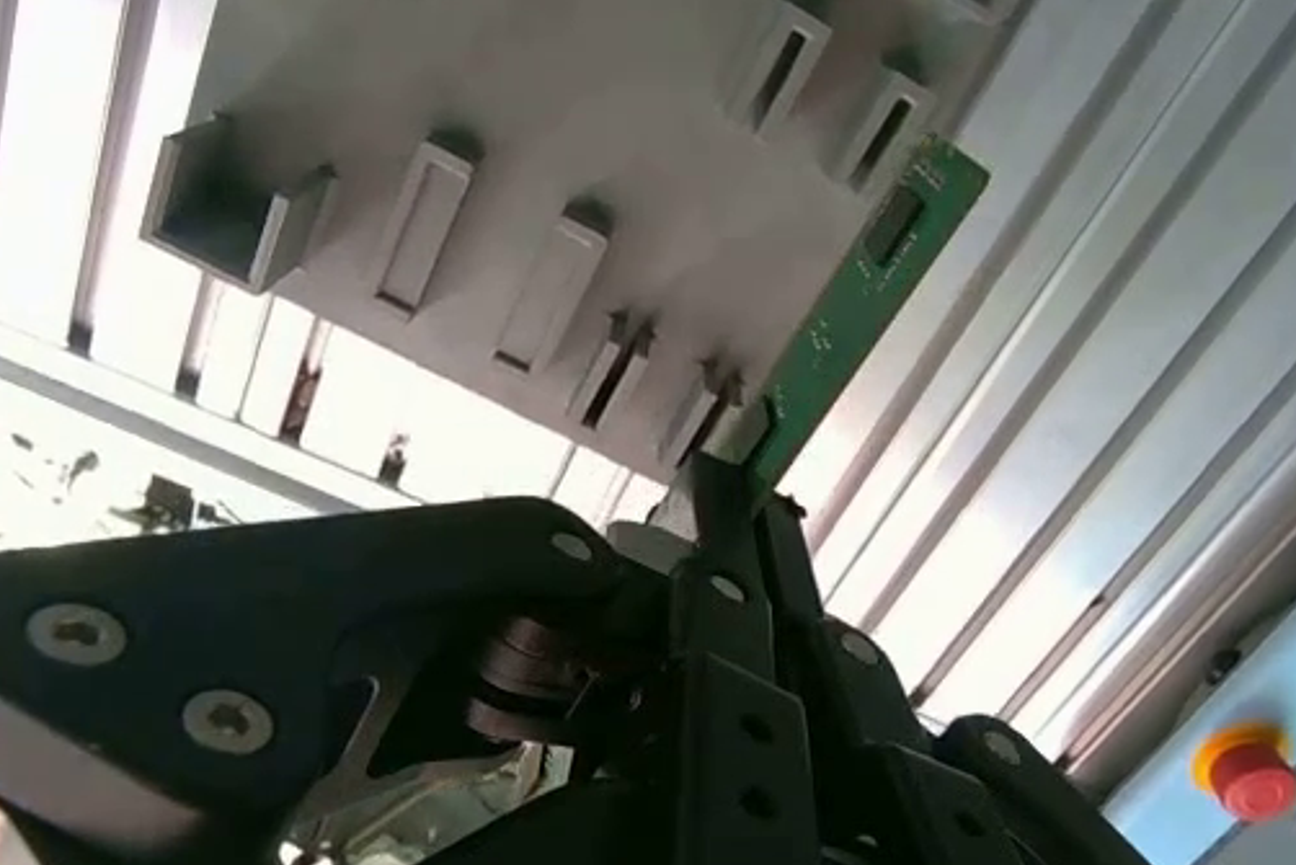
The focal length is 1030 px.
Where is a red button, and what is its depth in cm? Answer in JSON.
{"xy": [1255, 783], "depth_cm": 38.6}
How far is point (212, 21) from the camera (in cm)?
30.7
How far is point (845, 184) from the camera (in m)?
0.306
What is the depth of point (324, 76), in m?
0.313
